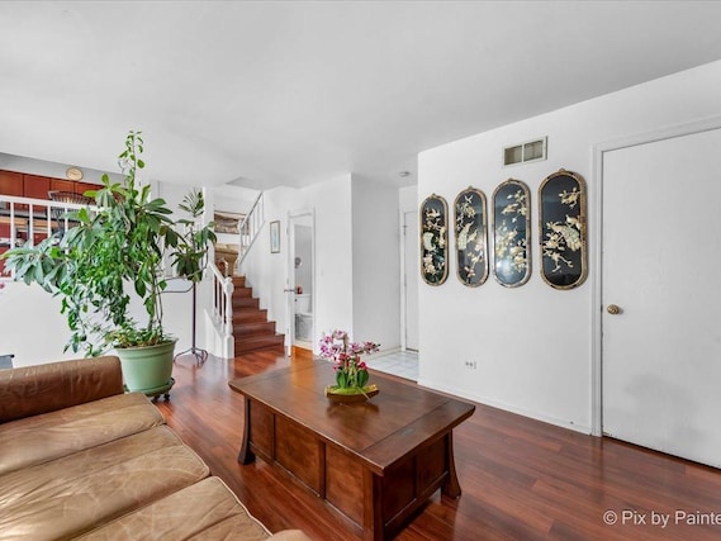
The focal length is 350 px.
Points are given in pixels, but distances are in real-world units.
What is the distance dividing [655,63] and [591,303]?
1528 mm

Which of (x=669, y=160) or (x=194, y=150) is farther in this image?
(x=194, y=150)

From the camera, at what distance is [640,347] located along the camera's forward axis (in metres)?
2.38

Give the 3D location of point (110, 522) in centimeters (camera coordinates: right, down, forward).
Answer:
(-76, 77, 101)

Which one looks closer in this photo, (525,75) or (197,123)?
(525,75)

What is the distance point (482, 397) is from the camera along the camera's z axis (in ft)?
10.2

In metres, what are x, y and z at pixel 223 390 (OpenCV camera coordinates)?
(-1.35, 1.18, 3.32)

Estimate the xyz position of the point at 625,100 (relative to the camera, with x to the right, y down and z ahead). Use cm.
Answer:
(178, -115, 242)

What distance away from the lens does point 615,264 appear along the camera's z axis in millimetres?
2482

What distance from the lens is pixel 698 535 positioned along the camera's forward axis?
165cm

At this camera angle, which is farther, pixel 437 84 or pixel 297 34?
pixel 437 84

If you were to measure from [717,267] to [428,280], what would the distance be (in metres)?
1.99

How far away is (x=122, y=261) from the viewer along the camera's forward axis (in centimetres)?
287

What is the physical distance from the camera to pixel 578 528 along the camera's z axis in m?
1.64

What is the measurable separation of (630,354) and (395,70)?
242 cm

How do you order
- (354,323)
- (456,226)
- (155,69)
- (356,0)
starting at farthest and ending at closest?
1. (354,323)
2. (456,226)
3. (155,69)
4. (356,0)

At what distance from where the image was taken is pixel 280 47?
189 cm

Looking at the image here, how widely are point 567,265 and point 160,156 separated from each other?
3993 mm

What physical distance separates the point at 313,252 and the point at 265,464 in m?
3.14

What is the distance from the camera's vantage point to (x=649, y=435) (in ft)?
7.69

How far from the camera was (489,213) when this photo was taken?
10.1 feet

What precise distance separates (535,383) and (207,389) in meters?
2.97

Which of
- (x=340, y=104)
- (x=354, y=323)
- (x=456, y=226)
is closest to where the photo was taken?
(x=340, y=104)
